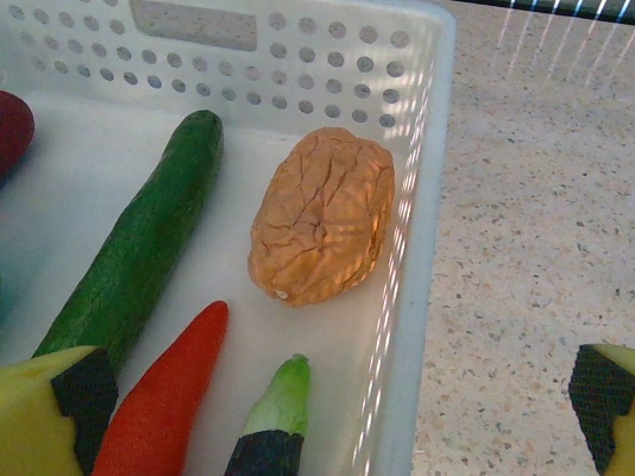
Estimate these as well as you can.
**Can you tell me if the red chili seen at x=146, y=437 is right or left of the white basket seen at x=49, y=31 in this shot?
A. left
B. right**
B.

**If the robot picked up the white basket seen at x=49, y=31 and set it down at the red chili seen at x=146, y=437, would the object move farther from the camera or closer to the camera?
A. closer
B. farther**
A.

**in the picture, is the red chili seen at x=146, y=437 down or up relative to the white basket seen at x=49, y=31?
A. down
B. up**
A.

